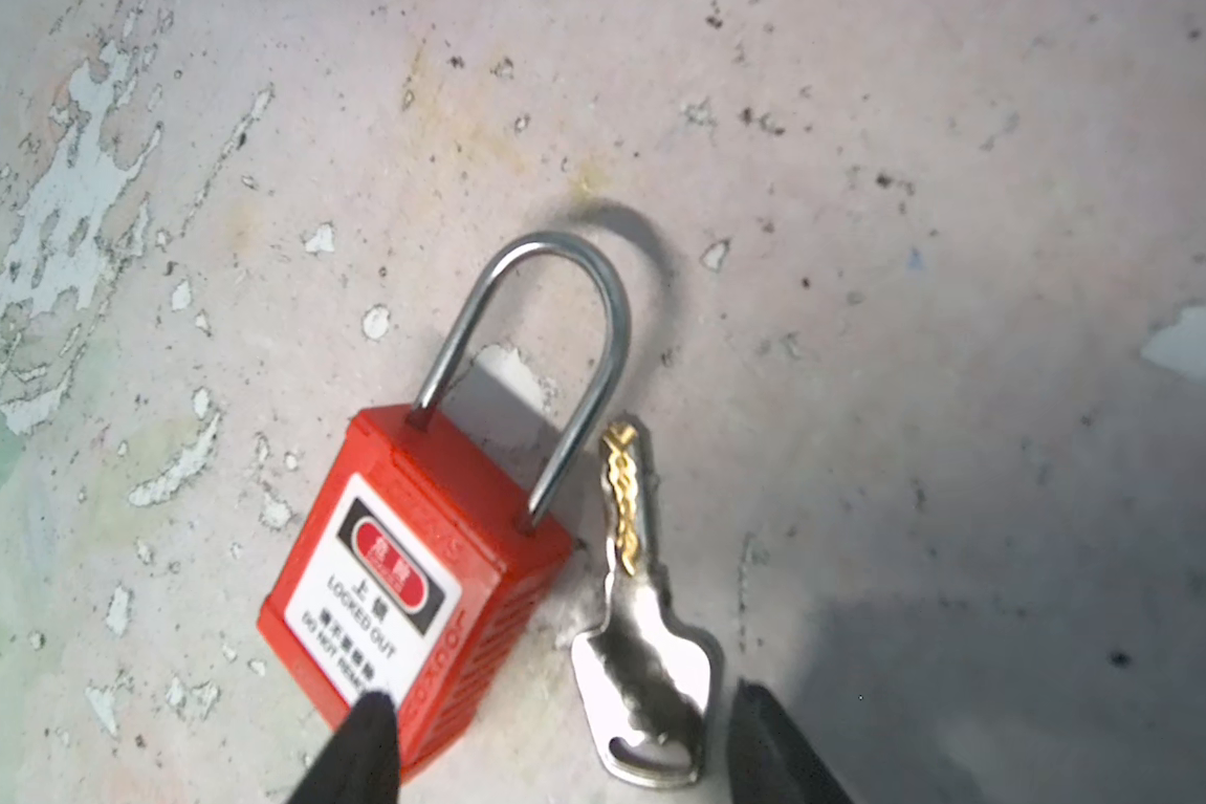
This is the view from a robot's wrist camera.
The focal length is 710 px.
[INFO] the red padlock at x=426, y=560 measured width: 4 centimeters.
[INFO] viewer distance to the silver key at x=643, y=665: 11 centimeters.
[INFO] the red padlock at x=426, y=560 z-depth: 11 centimeters.
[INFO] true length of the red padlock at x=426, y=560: 9 centimeters.
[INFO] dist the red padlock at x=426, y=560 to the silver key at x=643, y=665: 4 centimeters.
